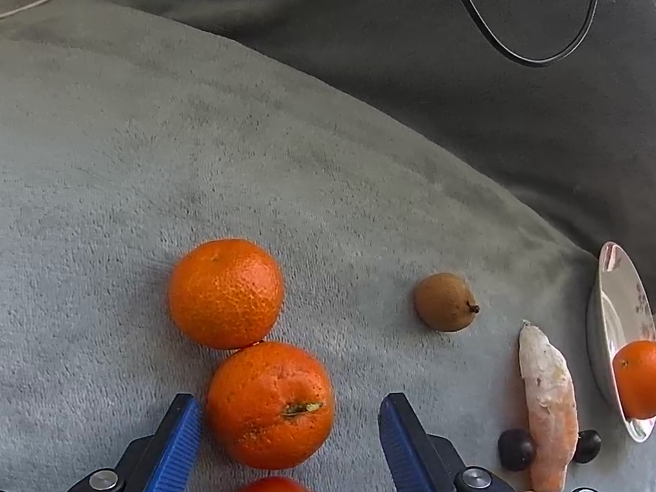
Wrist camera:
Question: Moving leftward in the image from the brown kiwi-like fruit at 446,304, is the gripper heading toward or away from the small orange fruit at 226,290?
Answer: toward

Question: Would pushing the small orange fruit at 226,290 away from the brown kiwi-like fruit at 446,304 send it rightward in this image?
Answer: no

